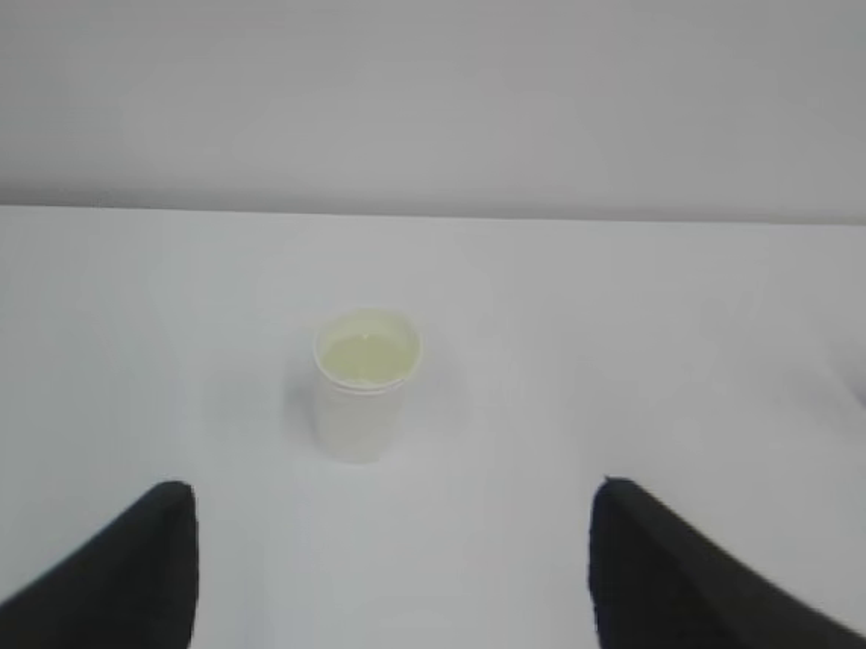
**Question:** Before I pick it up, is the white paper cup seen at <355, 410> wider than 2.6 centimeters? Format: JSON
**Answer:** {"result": true}

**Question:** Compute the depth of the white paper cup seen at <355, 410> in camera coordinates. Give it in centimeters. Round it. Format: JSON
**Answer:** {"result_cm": 45}

